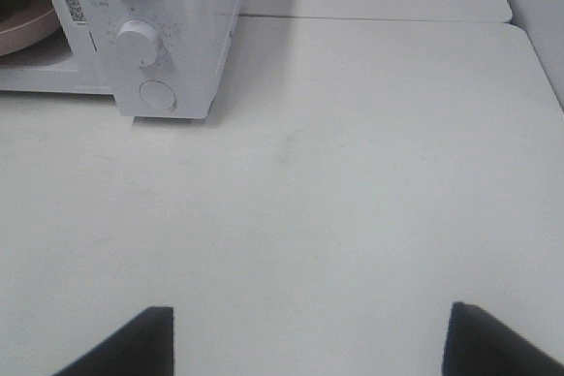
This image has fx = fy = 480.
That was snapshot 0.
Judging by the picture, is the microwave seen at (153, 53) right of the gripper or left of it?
left

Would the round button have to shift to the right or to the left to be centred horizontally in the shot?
right

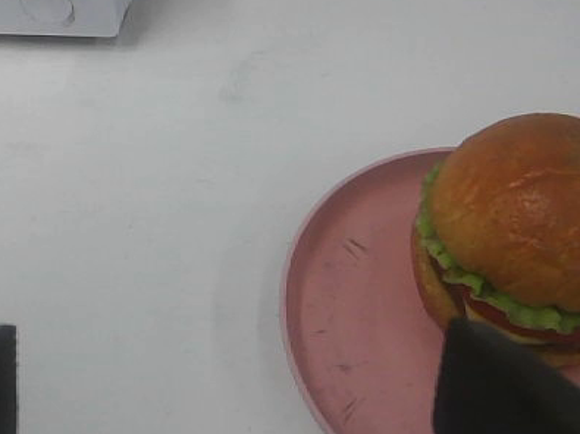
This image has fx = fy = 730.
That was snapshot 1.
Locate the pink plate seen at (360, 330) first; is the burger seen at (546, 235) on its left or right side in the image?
right

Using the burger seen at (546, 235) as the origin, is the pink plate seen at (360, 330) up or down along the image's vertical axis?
down

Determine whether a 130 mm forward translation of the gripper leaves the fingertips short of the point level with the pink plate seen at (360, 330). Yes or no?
yes

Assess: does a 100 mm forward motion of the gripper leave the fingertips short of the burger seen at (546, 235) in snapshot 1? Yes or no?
yes

